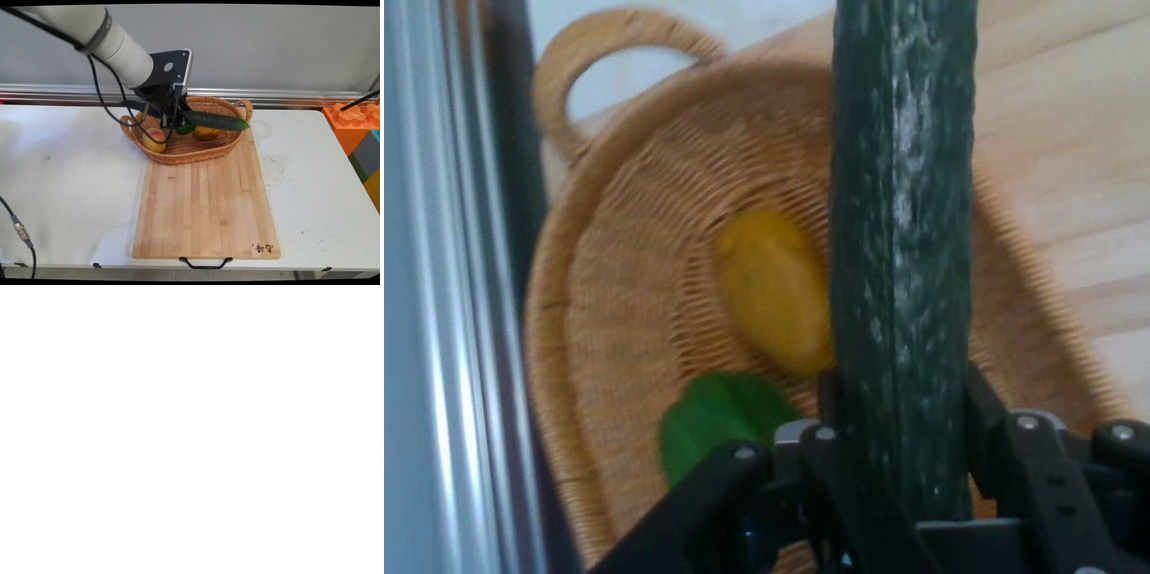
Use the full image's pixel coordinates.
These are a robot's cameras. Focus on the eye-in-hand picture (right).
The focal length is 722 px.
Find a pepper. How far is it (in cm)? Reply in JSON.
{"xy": [719, 419], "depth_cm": 35.1}
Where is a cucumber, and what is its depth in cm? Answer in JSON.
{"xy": [904, 238], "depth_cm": 15.7}
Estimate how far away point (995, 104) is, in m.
0.363
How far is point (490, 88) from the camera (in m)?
0.505
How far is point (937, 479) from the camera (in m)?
0.159
